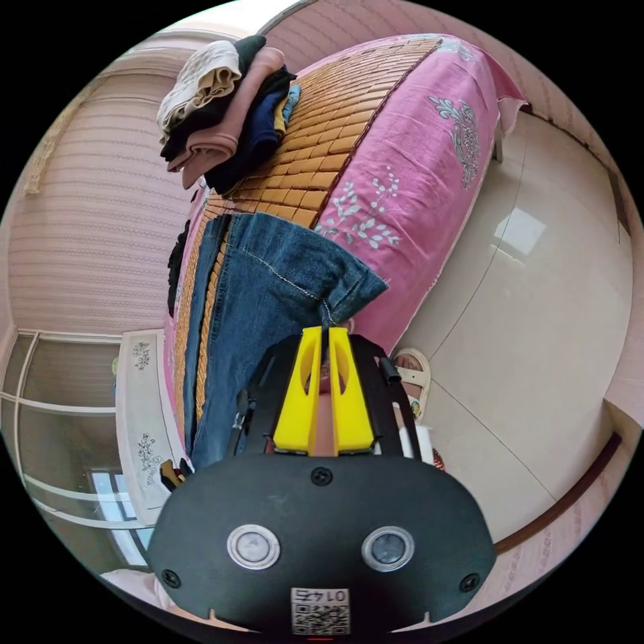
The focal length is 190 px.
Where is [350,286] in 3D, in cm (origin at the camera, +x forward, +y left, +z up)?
(13.3, -1.9, 3.0)

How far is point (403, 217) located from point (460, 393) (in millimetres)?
531

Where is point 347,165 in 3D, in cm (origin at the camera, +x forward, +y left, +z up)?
(13.6, -2.2, 15.2)

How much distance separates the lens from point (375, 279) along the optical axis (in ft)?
0.41

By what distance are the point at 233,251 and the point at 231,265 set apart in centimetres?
1.9

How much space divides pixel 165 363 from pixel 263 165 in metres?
1.81

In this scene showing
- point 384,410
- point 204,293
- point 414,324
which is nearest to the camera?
point 384,410

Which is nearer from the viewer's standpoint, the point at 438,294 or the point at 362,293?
the point at 362,293

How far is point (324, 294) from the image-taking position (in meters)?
0.15

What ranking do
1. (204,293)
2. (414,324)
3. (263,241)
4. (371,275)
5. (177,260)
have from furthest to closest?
(177,260) → (414,324) → (204,293) → (263,241) → (371,275)

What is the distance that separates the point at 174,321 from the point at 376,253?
47.90 inches

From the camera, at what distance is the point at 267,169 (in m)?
0.24

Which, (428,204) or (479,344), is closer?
(428,204)

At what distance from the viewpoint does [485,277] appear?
0.41m

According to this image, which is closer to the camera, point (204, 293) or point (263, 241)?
point (263, 241)

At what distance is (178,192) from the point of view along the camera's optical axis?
3.427 feet

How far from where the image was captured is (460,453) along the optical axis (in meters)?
0.41

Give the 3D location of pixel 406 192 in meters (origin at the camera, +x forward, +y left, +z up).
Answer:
(0.130, -0.073, 0.119)

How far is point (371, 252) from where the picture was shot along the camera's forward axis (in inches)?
5.96

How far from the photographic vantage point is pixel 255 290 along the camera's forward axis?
8.02 inches

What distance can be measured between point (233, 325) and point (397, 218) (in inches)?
9.13

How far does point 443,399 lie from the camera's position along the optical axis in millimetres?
477
